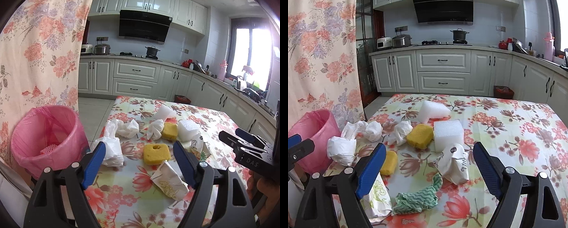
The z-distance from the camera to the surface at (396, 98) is 22.7 inches.
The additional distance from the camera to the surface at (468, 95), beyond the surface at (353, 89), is 42.4 inches.
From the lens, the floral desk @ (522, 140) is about 11.4 inches away.
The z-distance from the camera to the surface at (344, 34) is 19.9 inches.
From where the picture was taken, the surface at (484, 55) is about 55.3 inches away.
